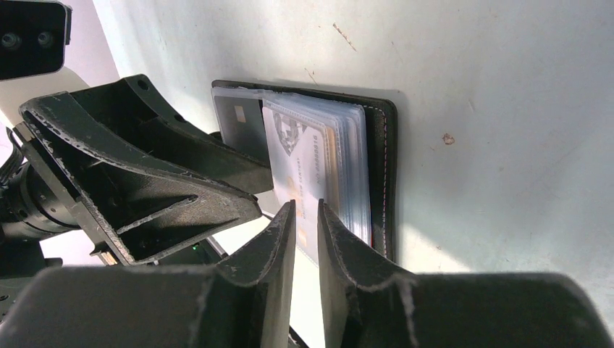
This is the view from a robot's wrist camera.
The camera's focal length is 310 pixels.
Prompt: what depth is point (368, 219) at
Response: From the viewpoint of this photo, point (368, 219) is 5.6 inches away.

Prompt: Quick one: depth of point (366, 159)?
Response: From the viewpoint of this photo, point (366, 159) is 5.1 inches away.

Prompt: Point (366, 159) is how far from point (366, 278)?
Response: The Euclidean distance from point (366, 278) to point (366, 159) measures 2.7 inches.

Prompt: Which of the two, point (163, 151) or point (428, 201), is further from the camera?
Response: Looking at point (163, 151) and point (428, 201), the one further back is point (163, 151).

Prompt: 4.2 inches — is point (598, 89) closer than that to the camera? Answer yes or no.
Response: Yes

Prompt: Distance of point (366, 278) from the lens?
Response: Point (366, 278) has a depth from the camera of 2.7 inches.

Prompt: What distance separates point (509, 73) from the camera?
Response: Relative to the camera, point (509, 73) sits at a depth of 3.4 inches.

